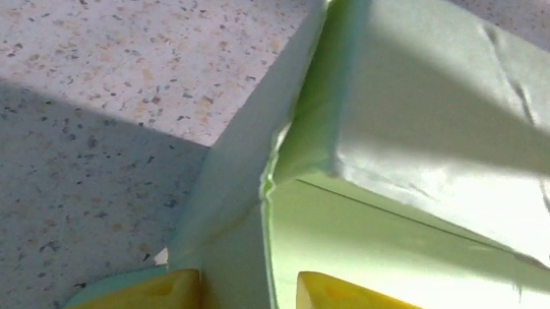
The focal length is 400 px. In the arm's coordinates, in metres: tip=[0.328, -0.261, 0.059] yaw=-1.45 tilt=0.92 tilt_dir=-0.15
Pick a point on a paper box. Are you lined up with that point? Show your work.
Paper box: pixel (392, 161)
Spot straight below the gripper: (204, 299)
Offset right in the image ≈ 0.006 m
Offset up in the image ≈ 0.017 m
Image right, in the arm's axes = (cos(yaw), sin(yaw)) = (cos(-1.45), sin(-1.45)) = (0.121, -0.993)
Image up, in the arm's axes = (-sin(yaw), cos(yaw)) = (0.993, 0.121)
Move = offset right × image right + offset up × image up = 0.006 × (0.121, -0.993) + 0.017 × (0.993, 0.121) = (0.018, -0.004) m
Goal = tip + move = (0.328, -0.261) + (0.018, -0.004) = (0.346, -0.265) m
Length of the move = √(0.018² + (-0.004)²) = 0.018 m
Lined up (within 0.02 m)? 0.018 < 0.02, so yes
